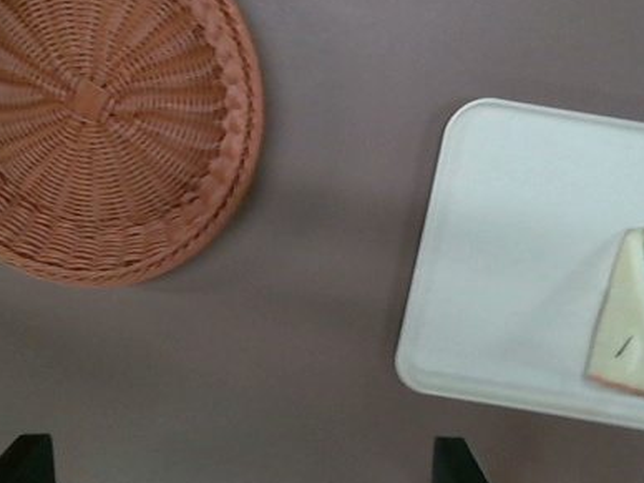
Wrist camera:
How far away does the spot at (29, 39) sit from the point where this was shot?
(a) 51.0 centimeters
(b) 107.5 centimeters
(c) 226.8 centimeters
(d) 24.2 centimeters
(a) 51.0 centimeters
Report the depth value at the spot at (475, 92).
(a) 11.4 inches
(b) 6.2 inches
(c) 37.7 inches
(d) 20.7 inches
(d) 20.7 inches
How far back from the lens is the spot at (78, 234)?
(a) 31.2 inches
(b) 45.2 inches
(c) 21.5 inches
(c) 21.5 inches
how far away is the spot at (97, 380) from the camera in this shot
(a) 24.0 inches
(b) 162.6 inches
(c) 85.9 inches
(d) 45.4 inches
(a) 24.0 inches
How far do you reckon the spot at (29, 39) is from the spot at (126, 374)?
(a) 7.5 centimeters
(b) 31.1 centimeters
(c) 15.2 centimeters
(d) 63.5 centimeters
(b) 31.1 centimeters
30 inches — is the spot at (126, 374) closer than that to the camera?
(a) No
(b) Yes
(b) Yes
